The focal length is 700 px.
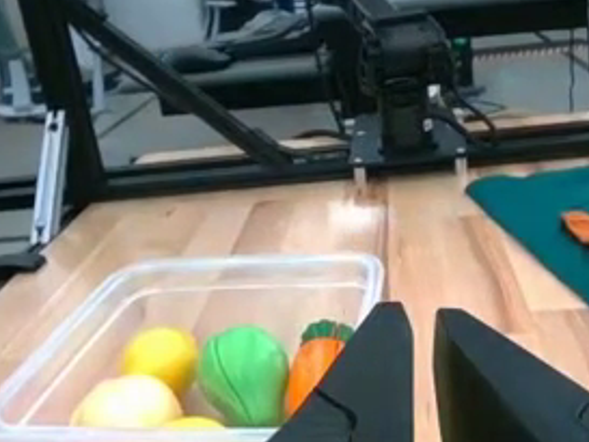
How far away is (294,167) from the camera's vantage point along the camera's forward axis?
0.772 meters

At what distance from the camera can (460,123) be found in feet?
2.672

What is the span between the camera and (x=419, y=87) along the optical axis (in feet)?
2.415

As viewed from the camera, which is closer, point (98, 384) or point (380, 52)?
point (98, 384)

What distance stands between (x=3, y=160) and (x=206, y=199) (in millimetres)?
2821

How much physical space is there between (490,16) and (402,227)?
0.534 meters

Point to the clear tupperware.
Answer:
(184, 354)

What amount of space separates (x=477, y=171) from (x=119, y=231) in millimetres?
373

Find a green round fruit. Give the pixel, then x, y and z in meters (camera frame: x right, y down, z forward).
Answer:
(240, 371), at (-0.027, 0.077, 0.361)

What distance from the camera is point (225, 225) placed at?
26.86 inches

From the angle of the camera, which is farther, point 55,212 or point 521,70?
point 521,70

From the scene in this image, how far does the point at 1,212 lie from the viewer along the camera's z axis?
84.0 centimetres

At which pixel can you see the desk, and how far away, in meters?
[454,255], 0.552 meters

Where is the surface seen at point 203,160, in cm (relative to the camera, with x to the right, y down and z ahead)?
(-10.3, -7.0, 81.8)

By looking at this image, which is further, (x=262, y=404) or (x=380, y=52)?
(x=380, y=52)

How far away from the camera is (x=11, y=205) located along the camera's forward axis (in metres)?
0.820

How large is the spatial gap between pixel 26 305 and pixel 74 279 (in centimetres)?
4.9

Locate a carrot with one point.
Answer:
(313, 363)

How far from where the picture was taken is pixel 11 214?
839mm

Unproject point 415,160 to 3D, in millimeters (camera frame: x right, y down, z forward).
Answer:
(128, -63, 731)

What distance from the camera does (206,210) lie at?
2.393 ft
